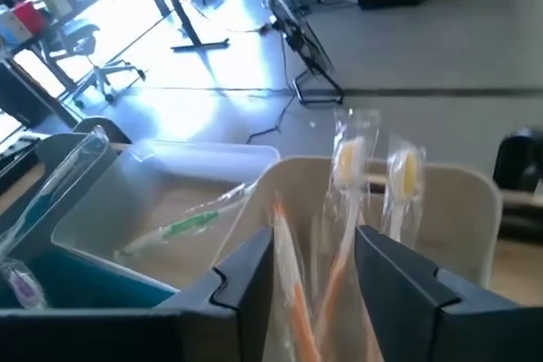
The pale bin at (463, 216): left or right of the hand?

Right.

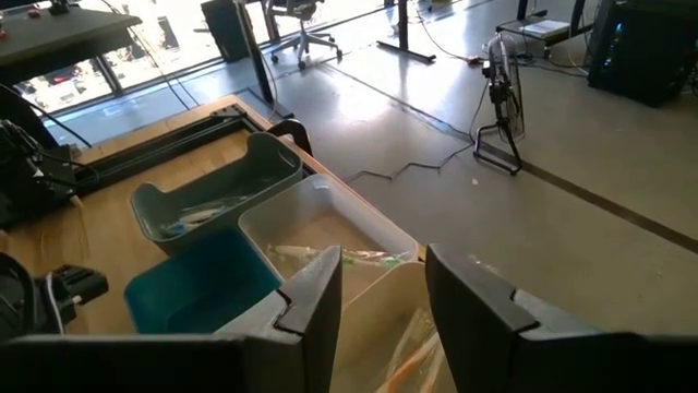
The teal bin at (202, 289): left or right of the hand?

Left.

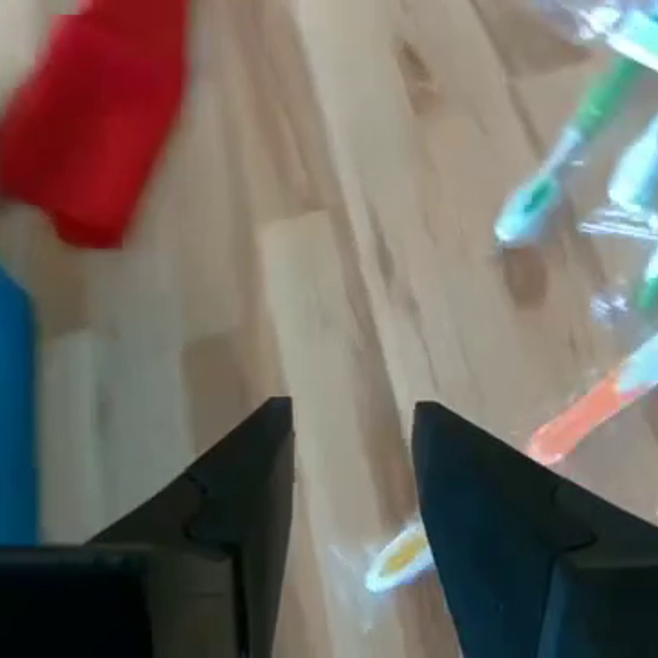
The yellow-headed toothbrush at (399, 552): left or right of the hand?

Right.

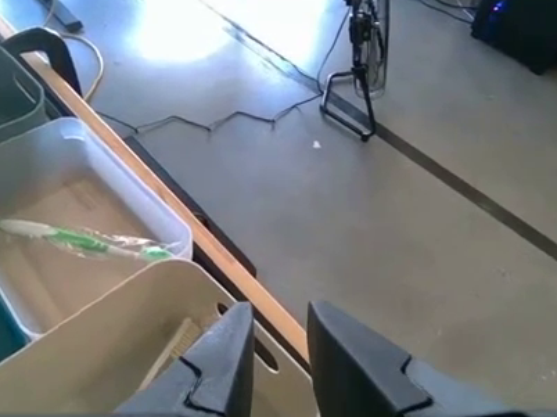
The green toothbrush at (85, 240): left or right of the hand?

Left.

